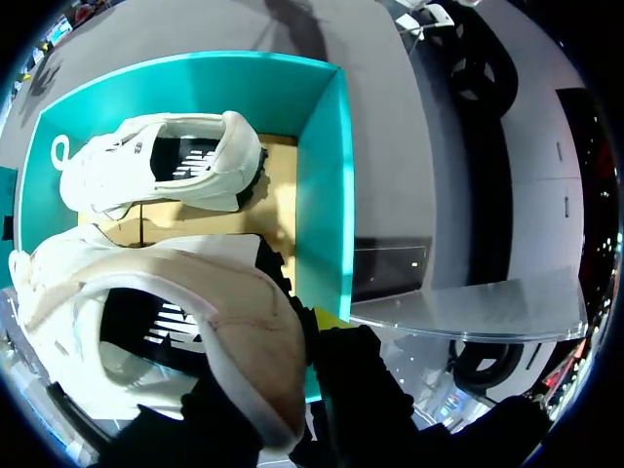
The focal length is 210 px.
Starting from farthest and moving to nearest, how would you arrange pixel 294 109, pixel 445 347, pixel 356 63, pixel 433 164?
pixel 445 347
pixel 433 164
pixel 356 63
pixel 294 109

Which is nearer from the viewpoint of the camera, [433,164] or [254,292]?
[254,292]

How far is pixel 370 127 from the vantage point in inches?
11.92

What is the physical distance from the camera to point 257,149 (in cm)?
16.2

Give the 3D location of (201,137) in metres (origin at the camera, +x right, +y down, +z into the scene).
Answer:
(-0.113, -0.104, 0.187)

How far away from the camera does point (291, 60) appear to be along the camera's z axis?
124mm

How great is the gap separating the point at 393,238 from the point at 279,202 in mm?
197

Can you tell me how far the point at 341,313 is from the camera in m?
0.14

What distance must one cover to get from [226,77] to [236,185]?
0.344 ft

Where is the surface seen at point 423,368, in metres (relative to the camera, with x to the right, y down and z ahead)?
(1.160, 1.319, 1.452)

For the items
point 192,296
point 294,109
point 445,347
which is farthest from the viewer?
point 445,347

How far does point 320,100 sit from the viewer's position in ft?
0.57

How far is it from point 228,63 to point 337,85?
9.3cm

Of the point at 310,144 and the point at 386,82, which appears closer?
the point at 310,144

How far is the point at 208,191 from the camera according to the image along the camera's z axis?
170mm

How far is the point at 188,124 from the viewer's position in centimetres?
15.2

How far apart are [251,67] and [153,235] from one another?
22.5 cm

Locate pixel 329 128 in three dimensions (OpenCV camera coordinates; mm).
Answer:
(20, -90, 160)

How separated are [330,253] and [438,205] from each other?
0.33 meters

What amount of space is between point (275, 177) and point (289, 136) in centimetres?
6.2

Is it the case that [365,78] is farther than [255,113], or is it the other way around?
[365,78]

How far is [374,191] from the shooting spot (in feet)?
1.02

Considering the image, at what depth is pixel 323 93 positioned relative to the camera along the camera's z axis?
0.17m
